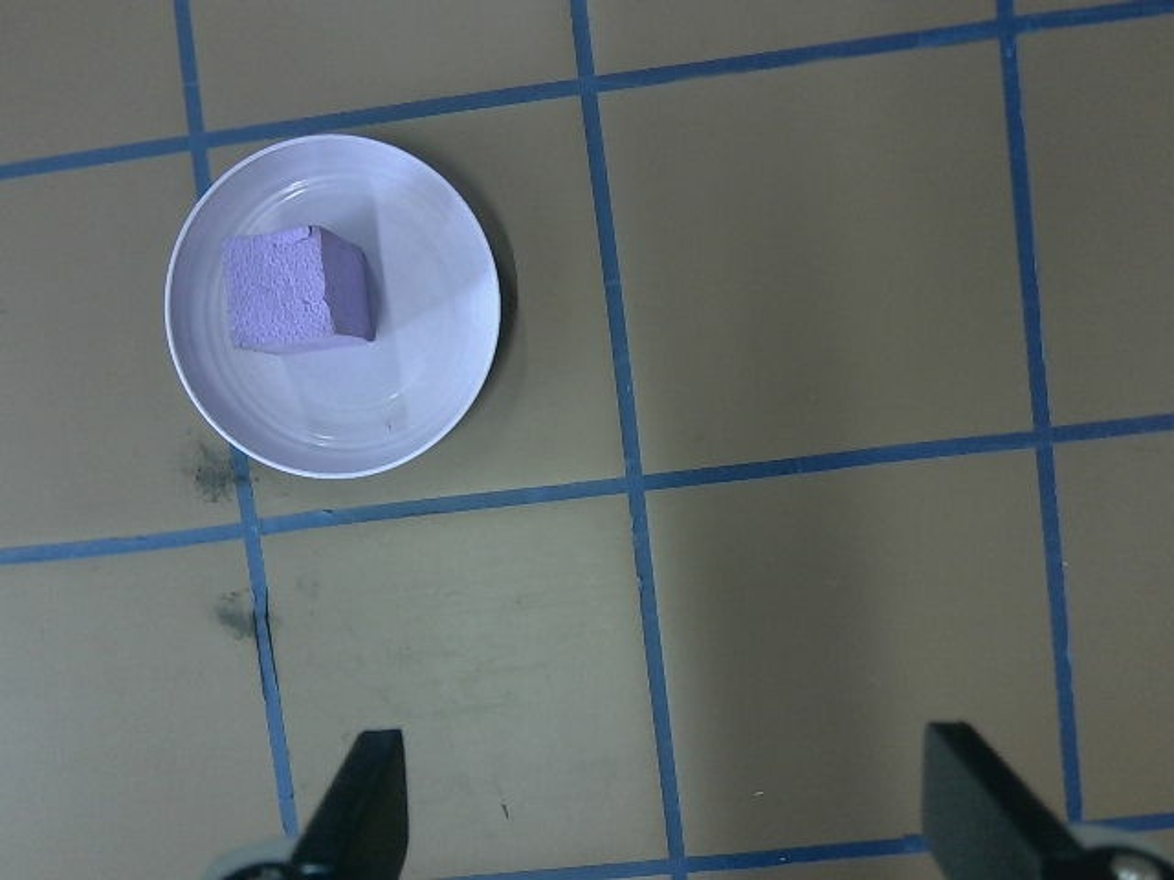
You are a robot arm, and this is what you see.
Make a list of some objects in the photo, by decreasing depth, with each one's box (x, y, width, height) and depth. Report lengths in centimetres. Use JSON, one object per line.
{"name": "white plate", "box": [165, 136, 336, 342], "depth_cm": 51.5}
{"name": "purple foam block", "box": [222, 226, 152, 128], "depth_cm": 45.1}

